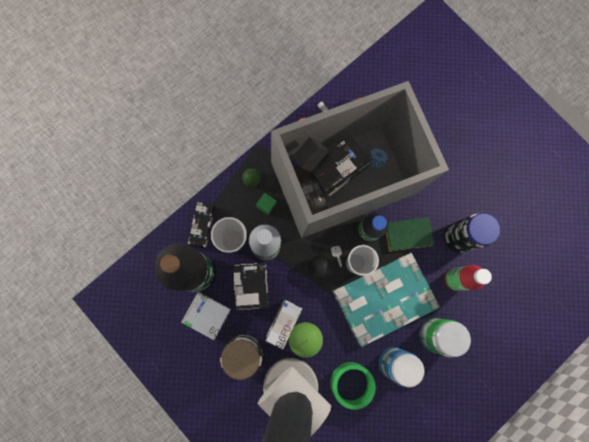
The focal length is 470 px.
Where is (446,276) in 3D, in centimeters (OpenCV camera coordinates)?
(35.5, 13.0, 111.0)

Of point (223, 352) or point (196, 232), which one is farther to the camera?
point (196, 232)

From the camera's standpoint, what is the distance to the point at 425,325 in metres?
1.079

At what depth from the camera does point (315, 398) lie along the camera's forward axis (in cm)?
85.4

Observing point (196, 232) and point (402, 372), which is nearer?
point (402, 372)

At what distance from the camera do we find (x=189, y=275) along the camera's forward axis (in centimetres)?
85.0

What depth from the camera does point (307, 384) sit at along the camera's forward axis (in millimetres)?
870

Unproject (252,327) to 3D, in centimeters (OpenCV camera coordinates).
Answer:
(-9.6, 24.6, 108.9)

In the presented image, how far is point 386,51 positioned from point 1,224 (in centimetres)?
176.3

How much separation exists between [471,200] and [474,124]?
197 mm

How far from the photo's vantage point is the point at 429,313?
1114mm

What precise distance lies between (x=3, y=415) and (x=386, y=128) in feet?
6.186

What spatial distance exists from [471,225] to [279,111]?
4.394 ft

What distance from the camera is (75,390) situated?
1.922 m

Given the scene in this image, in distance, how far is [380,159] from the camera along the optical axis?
3.517ft

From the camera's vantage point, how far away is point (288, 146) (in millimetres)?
1038

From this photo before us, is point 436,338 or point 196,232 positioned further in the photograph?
point 196,232
